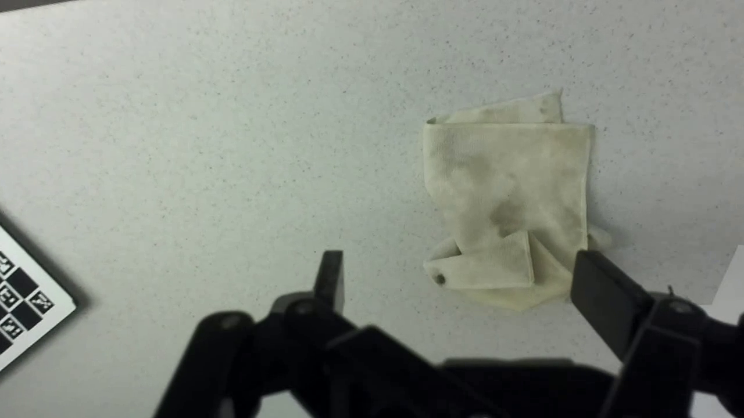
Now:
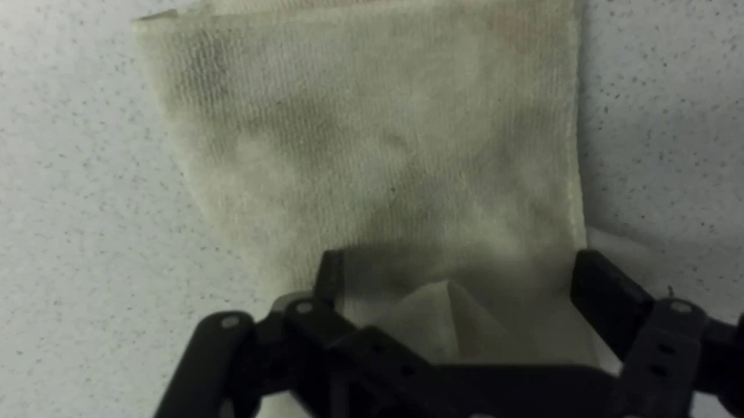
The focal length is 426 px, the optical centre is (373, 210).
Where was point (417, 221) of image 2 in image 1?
[514, 209]
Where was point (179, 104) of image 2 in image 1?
[430, 152]
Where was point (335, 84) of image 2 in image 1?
[492, 151]
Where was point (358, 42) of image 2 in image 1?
[504, 136]
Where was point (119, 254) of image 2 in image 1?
[377, 210]
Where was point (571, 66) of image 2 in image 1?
[586, 153]
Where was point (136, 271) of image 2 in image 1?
[381, 219]
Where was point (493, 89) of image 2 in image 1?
[554, 159]
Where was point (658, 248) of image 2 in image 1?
[617, 233]
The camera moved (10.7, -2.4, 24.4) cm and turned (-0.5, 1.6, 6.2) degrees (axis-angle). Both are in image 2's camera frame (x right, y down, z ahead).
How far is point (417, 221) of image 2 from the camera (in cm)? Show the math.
Same point in image 1: (514, 209)
Lens distortion: small
With the camera's turn undone = (514, 209) rotated by (0.5, -1.6, -6.2) degrees = (500, 191)
Parallax in x = 500 - 417 = 83 px
Pixels from centre = 500 - 373 = 127 px
Depth = (focal length × move right - pixels from centre × move ahead) / parallax = (426 × 10.7 - 127 × 24.4) / 83 = (4558.2 - 3098.8) / 83 = 1459.4 / 83 = 17.6 cm
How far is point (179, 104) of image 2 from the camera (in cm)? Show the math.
Same point in image 1: (430, 152)
Lens distortion: small
With the camera's turn undone = (430, 152) rotated by (0.5, -1.6, -6.2) degrees = (411, 143)
Parallax in x = 411 - 179 = 232 px
Pixels from centre = 411 - 373 = 38 px
Depth = (focal length × move right - pixels from centre × move ahead) / parallax = (426 × 10.7 - 38 × 24.4) / 232 = (4558.2 - 927.2) / 232 = 3631 / 232 = 15.7 cm
